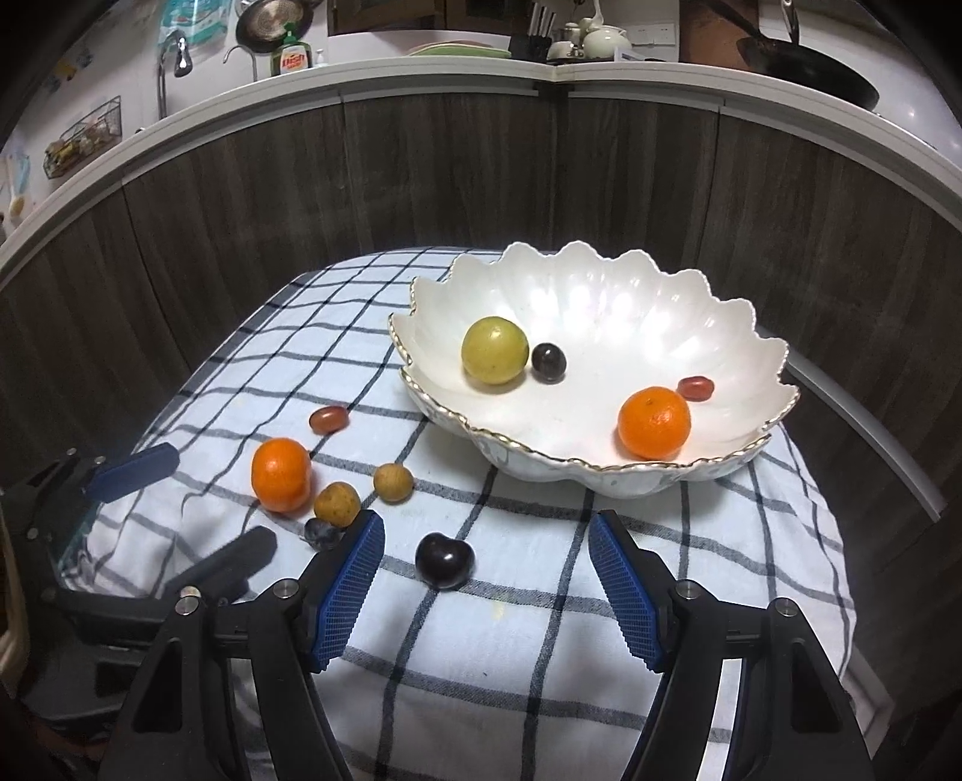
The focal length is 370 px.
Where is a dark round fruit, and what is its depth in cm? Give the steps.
Position in the image: (549, 363)
Endpoints: (548, 342), (548, 383)
Apparent size = 383 − 342 = 41 px
Actual size ≈ 3.0 cm
Depth = focal length × actual size ÷ apparent size = 370 × 3.0 ÷ 41 = 27.1 cm
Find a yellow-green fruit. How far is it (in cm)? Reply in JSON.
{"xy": [495, 351], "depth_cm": 24.5}
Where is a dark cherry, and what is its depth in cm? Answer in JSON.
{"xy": [444, 560], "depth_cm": 16.0}
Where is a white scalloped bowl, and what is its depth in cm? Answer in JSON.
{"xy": [602, 475], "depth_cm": 14.7}
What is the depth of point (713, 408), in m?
0.234
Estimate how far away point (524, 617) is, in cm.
15.6
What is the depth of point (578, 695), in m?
0.125
